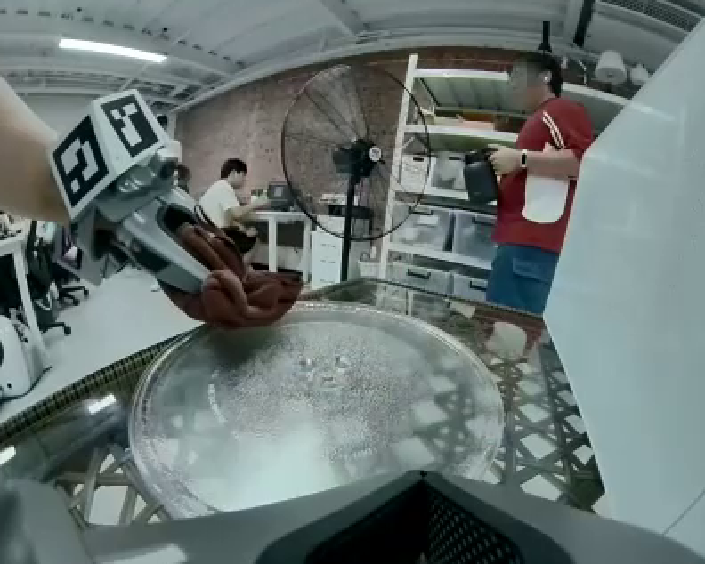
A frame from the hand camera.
When the spot at (435, 385) and the spot at (517, 157) are compared by camera distance, the farther is the spot at (517, 157).
The distance from the camera to the spot at (618, 219) is 141 mm.
In camera coordinates, the spot at (501, 112) has a depth of 1929 mm.
From where the picture was taken, the spot at (547, 338) is about 317 mm away.
Measured in 3D, the distance from the spot at (501, 112) to the spot at (517, 157) is 1546 mm.
In this image, the spot at (275, 239) is behind the spot at (214, 276) by roughly 2556 mm.
The real-world distance between the spot at (435, 385) and the spot at (214, 276) is approximately 213 mm.
